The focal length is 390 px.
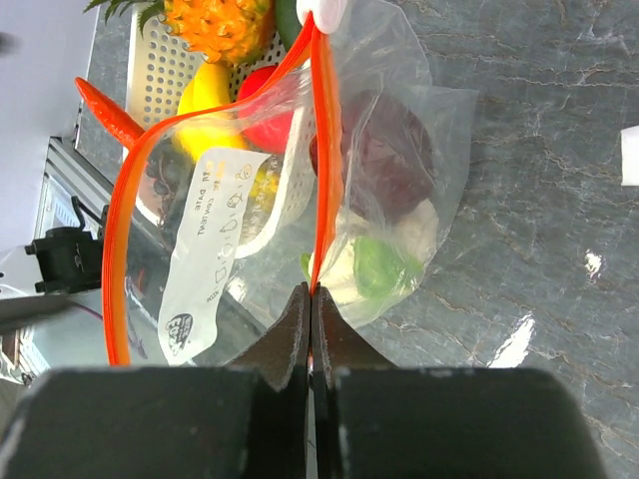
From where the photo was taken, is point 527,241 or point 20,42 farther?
point 20,42

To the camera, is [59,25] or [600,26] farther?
[59,25]

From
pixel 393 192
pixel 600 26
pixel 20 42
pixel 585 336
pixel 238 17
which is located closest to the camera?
pixel 393 192

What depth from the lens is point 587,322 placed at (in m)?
0.302

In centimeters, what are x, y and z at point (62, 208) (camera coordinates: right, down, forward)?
(-47.7, -6.1, 72.2)

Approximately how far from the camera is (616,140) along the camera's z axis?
0.279 meters

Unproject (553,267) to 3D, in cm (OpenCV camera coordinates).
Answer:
(18.9, 2.2, 31.0)

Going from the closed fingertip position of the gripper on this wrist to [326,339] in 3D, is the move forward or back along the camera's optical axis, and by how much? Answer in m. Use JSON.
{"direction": "back", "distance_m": 0.057}

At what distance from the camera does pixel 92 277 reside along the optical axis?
0.505 metres

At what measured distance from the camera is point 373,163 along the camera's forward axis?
0.230m

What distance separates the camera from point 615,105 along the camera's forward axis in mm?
276

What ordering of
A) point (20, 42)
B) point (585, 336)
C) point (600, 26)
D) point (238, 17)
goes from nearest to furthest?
point (600, 26)
point (585, 336)
point (238, 17)
point (20, 42)

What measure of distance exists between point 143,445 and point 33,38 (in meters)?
0.795

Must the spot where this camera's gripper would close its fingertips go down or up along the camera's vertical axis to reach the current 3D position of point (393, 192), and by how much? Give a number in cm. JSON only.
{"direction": "up", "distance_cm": 5.0}

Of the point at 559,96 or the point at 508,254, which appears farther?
the point at 508,254

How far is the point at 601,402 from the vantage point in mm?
304

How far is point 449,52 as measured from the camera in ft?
1.086

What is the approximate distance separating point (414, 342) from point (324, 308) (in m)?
0.293

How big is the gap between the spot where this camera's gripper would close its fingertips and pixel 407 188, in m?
0.121

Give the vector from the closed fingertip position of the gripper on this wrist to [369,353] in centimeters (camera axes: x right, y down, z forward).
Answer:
(1.3, 0.4, -6.5)

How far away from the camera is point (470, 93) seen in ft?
1.071

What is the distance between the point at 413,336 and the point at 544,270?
0.434 ft

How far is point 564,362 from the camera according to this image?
12.38 inches

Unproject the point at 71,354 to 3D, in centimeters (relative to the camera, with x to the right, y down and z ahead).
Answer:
(-49.6, 23.0, 77.7)

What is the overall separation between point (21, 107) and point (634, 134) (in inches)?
32.62

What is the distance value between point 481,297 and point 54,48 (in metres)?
0.745

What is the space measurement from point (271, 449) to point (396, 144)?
21.6cm
